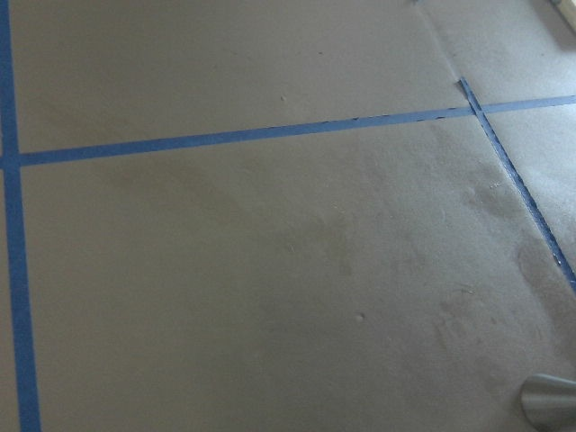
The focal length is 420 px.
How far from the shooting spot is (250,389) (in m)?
0.26

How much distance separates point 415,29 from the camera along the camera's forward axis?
44.0cm

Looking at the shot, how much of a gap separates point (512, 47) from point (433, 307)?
33.5cm

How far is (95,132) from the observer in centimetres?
30.5

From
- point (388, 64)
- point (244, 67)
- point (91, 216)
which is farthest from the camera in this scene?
point (388, 64)

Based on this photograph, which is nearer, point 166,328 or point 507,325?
point 166,328

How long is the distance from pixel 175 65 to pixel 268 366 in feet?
0.82

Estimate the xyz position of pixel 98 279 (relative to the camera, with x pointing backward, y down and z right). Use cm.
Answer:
(-26.3, 3.8, -11.9)

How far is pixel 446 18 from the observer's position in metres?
0.46

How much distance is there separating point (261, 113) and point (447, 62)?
0.711 ft

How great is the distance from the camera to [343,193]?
1.090 ft

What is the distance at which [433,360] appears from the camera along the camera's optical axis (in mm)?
291

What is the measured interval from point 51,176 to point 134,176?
53mm

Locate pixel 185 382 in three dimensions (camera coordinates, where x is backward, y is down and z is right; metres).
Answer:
(-0.250, 0.098, -0.061)

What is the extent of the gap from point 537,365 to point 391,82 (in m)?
0.27

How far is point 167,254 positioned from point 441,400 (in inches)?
8.19

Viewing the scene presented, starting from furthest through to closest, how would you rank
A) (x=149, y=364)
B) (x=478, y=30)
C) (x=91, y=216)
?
(x=478, y=30) > (x=91, y=216) > (x=149, y=364)

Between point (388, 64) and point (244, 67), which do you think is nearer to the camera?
point (244, 67)

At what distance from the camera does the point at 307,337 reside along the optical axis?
0.28m

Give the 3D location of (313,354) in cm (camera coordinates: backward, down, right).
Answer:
(-27.4, 8.9, 1.7)

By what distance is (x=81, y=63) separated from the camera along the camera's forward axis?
32.6 centimetres

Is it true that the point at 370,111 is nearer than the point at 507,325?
No

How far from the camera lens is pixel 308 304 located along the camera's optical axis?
288mm
